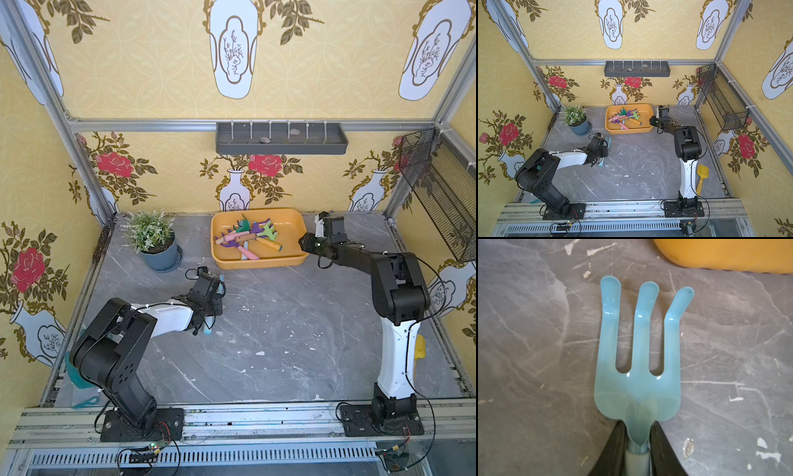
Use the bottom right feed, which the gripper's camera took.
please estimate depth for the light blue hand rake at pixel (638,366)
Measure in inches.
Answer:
4 in
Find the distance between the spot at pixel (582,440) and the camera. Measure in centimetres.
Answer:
10 cm
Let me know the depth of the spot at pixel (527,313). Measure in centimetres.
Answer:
10 cm
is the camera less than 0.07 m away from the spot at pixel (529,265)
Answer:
no
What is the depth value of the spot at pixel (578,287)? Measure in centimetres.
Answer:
11 cm
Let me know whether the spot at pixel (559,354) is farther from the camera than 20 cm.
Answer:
no
